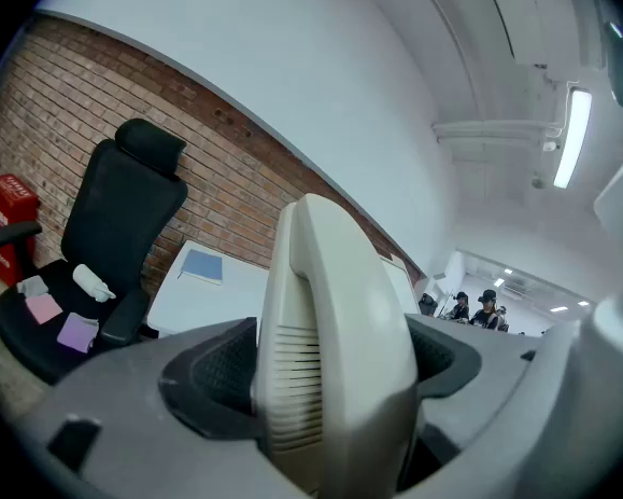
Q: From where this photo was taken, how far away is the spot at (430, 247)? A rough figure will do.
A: About 206 centimetres.
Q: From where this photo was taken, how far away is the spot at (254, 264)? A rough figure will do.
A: About 100 centimetres.
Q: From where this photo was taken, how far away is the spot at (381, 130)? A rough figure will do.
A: About 95 centimetres.
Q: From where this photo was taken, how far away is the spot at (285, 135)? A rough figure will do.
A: About 69 centimetres.
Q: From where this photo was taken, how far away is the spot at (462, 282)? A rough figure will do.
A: About 441 centimetres.
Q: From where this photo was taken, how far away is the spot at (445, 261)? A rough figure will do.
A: About 232 centimetres.
